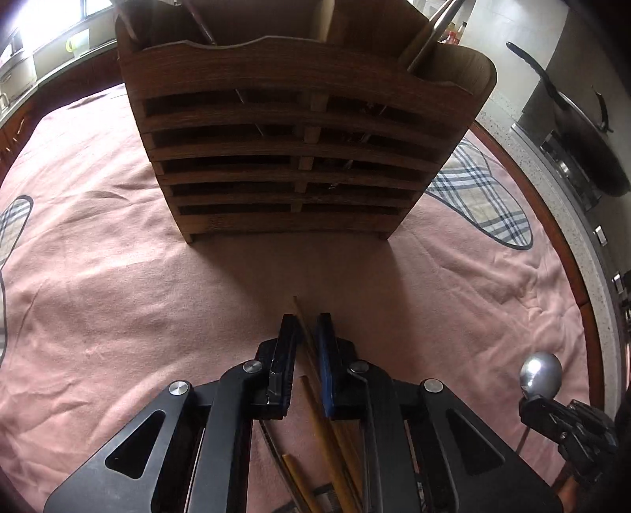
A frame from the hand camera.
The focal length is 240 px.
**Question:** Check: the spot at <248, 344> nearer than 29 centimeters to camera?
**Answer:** yes

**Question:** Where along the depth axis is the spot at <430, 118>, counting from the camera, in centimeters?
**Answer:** 8.2 centimeters

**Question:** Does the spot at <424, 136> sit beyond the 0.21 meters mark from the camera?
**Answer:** no

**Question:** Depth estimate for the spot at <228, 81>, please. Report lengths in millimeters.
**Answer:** 63 millimeters

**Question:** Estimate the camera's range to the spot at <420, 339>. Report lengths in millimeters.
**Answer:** 131 millimeters

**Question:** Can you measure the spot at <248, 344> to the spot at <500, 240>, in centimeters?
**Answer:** 25.2 centimeters

